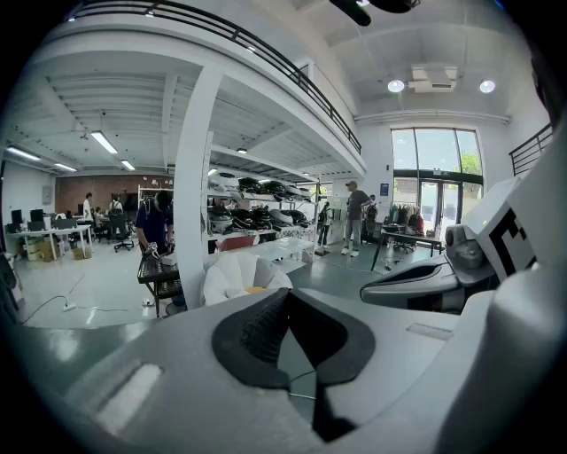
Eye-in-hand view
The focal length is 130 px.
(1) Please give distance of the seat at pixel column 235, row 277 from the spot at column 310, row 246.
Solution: 1.57 metres
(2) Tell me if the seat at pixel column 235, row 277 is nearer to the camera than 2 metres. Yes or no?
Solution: Yes
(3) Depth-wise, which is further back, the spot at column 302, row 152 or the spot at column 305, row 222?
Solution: The spot at column 302, row 152
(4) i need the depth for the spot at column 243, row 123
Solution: 2.05 metres
